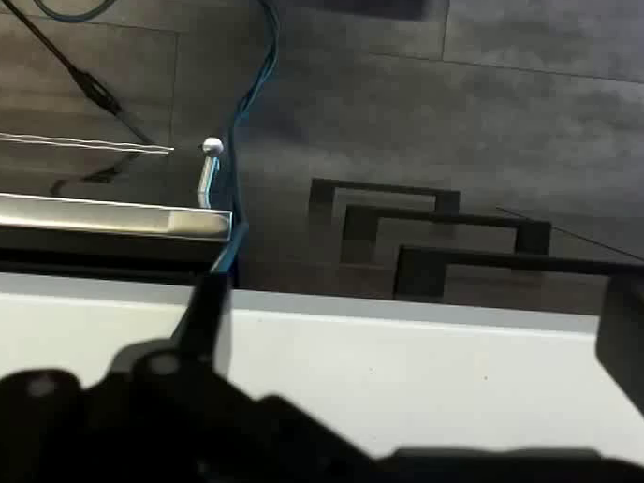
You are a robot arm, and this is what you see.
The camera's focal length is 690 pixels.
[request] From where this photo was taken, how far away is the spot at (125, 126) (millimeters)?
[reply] Somewhere near 1291 mm.
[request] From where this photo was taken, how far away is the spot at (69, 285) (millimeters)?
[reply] Somewhere near 371 mm.
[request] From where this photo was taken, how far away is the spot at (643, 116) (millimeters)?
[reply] Somewhere near 1462 mm.
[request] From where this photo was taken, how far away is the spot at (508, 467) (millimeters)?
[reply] Somewhere near 96 mm.
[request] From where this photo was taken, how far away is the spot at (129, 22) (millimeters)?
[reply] Somewhere near 1276 mm.
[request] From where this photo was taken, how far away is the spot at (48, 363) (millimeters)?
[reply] Somewhere near 353 mm.
